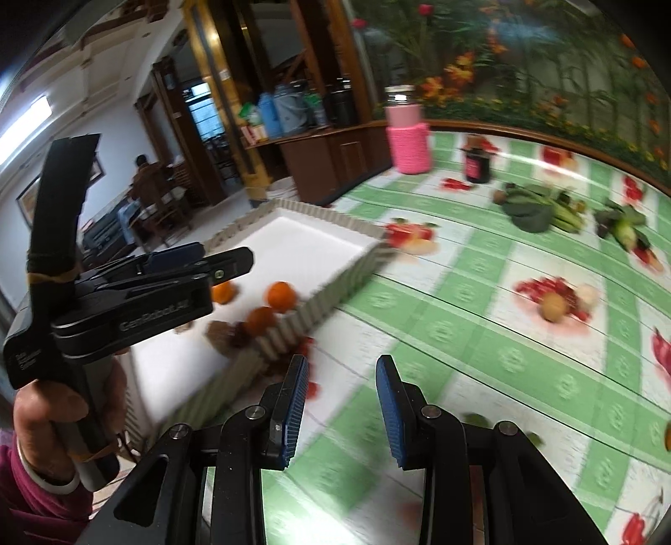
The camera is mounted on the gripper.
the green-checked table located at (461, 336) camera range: 20 cm
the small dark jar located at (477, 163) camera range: 37 cm
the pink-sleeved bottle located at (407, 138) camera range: 41 cm
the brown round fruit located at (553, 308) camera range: 17 cm
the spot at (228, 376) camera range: 19 cm
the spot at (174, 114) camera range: 226 cm
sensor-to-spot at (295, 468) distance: 16 cm
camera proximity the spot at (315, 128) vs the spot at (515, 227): the spot at (515, 227)
